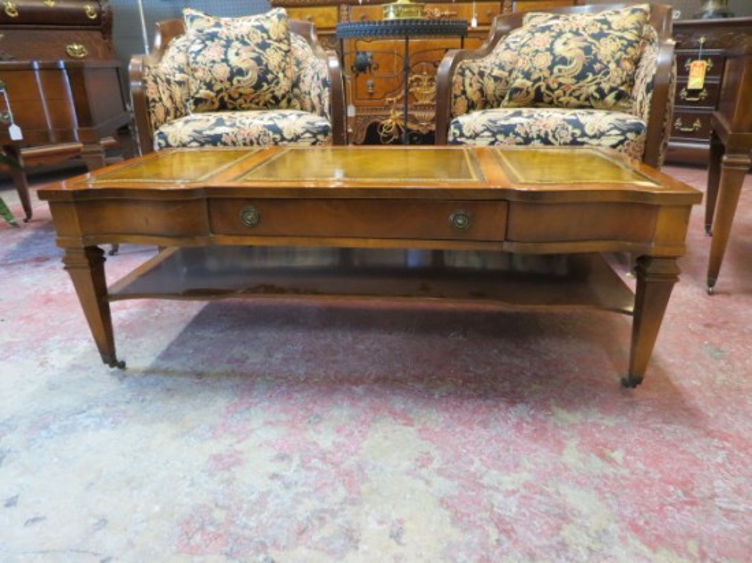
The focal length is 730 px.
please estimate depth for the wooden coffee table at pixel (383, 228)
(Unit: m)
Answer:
1.343 m
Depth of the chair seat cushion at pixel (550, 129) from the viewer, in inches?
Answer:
78.2 in
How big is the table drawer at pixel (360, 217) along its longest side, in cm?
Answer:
54.1 cm
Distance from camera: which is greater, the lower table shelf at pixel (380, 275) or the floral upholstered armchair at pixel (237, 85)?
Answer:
the floral upholstered armchair
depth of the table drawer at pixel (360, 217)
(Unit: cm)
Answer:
134.0 cm
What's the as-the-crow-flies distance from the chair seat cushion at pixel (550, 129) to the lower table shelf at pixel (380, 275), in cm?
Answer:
76.4 cm
